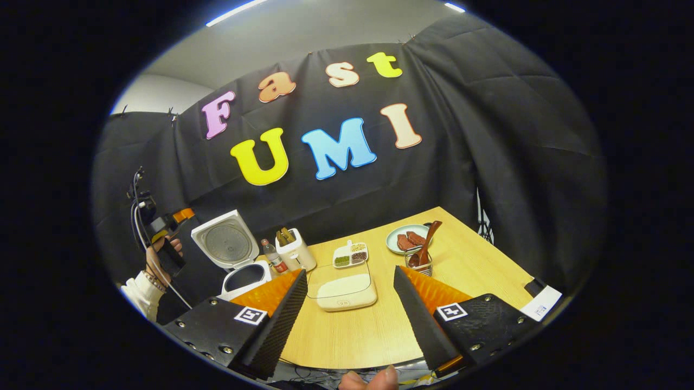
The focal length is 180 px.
Input: Does the spot at (x=385, y=102) or the spot at (x=462, y=296) sit farther from the camera?
Output: The spot at (x=385, y=102)
Input: What's the spatial distance between the spot at (x=439, y=136) and the spot at (x=462, y=296)?
Output: 41.0 inches
Input: Taking depth into account, what's the distance between the spot at (x=268, y=111) and the spot at (x=461, y=103)?
Output: 41.6 inches
Input: Please tell me the depth of the spot at (x=461, y=103) as seen from the camera.
Output: 26.1 inches
Input: What's the depth of the spot at (x=249, y=97) in this frame?
Output: 27.9 inches
